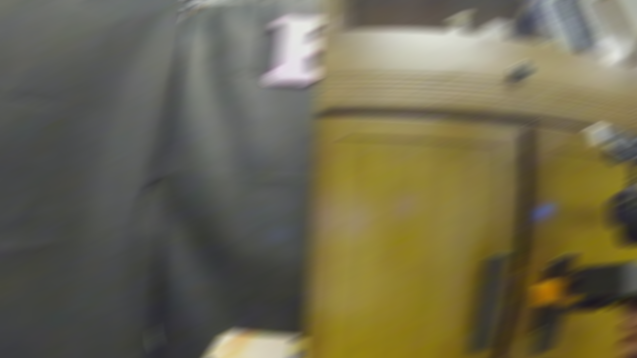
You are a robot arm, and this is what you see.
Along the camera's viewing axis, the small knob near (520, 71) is 16 inches out.
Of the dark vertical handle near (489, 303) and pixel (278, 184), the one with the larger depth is pixel (278, 184).
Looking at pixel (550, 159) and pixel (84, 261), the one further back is pixel (84, 261).
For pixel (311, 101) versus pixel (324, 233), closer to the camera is pixel (324, 233).
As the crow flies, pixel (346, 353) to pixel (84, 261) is 28 inches.
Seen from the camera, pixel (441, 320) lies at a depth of 16 inches.
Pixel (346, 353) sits 17 inches from the camera.
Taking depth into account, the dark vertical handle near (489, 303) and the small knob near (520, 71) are 14 inches apart.
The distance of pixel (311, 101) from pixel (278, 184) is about 13 inches.
